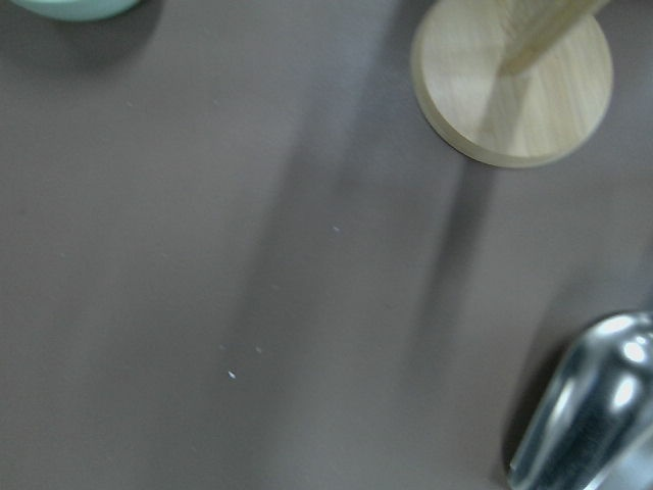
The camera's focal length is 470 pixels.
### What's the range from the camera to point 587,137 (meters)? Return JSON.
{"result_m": 0.349}

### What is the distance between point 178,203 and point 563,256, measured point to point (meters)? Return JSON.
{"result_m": 0.272}

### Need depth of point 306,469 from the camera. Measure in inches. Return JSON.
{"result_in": 12.0}

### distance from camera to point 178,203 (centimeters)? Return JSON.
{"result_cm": 32.2}

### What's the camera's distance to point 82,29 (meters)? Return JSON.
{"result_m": 0.335}

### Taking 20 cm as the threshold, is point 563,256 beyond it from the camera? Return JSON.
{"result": true}

